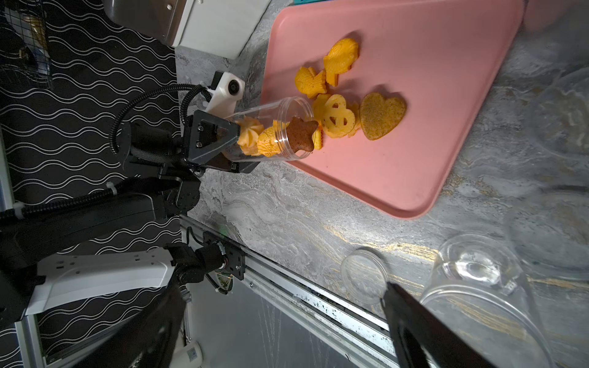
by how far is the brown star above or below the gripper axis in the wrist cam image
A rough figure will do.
0.03m up

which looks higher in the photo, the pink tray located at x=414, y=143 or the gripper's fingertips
the pink tray located at x=414, y=143

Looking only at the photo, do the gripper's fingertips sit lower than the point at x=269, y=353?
no

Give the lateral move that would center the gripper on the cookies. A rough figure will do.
0.04m to the left

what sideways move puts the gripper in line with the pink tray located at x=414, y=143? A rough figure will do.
0.14m to the right

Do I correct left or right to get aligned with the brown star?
right

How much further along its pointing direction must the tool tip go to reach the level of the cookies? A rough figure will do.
0.18m

